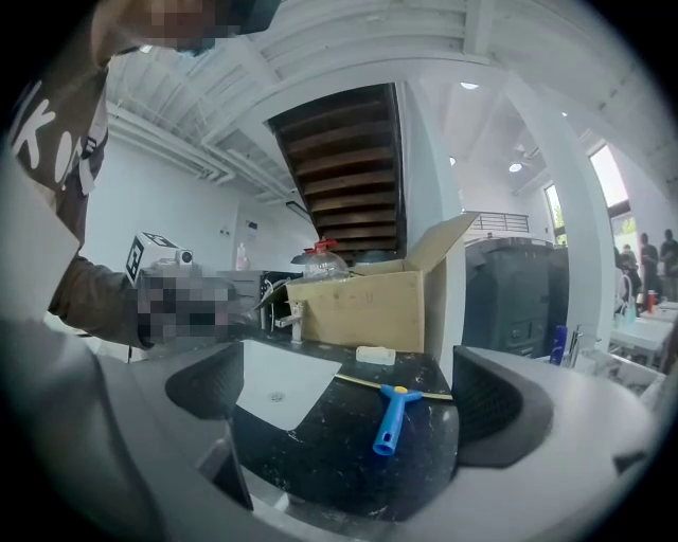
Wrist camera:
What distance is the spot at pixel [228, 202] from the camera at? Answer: 2.22 m
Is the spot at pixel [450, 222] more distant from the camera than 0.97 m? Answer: no
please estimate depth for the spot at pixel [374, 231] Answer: 2.36 m
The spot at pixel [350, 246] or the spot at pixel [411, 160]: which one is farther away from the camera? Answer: the spot at pixel [350, 246]
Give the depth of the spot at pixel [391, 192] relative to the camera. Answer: 1.86 m
